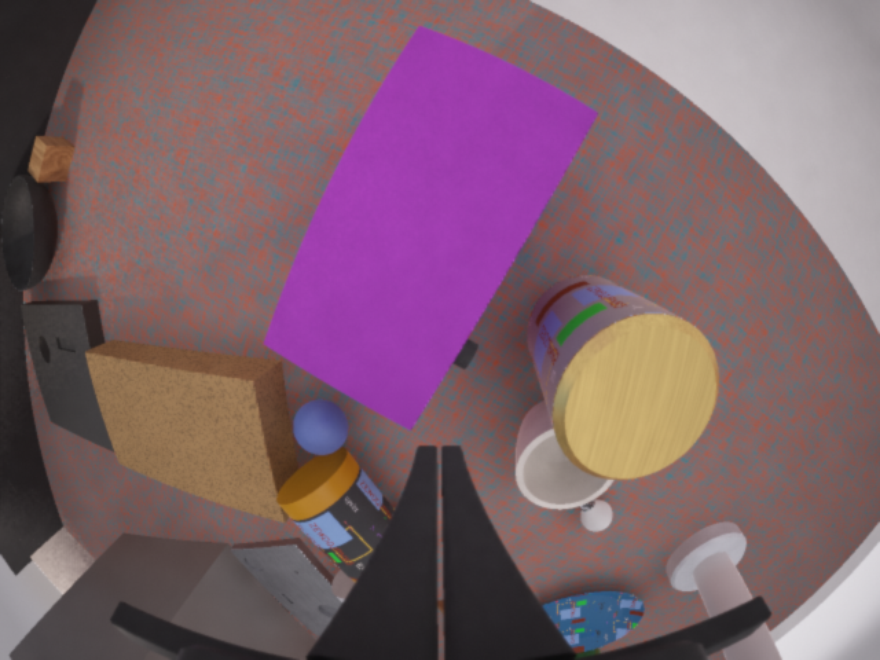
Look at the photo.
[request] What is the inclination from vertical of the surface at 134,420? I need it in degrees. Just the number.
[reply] 90
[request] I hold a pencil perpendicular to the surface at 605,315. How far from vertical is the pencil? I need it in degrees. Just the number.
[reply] 90
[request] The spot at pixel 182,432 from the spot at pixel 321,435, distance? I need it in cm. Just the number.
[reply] 13.4
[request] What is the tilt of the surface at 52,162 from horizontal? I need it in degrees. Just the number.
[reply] 90
